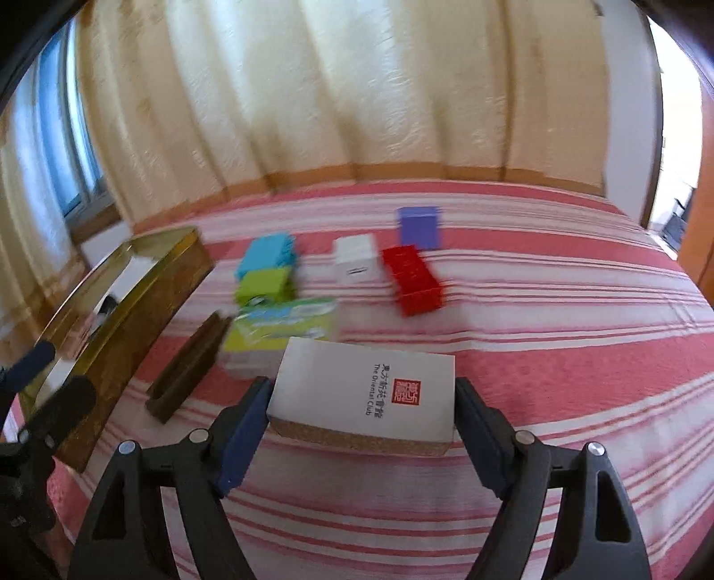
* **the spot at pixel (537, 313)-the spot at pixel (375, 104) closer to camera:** spot at pixel (537, 313)
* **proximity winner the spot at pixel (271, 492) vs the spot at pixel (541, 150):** spot at pixel (271, 492)
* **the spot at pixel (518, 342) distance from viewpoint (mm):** 166
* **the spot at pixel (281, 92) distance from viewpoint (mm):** 320
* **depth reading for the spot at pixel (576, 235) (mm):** 263
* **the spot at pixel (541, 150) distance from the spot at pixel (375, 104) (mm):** 298
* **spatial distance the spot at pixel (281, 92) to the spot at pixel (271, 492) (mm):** 488
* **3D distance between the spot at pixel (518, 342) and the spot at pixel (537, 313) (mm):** 38
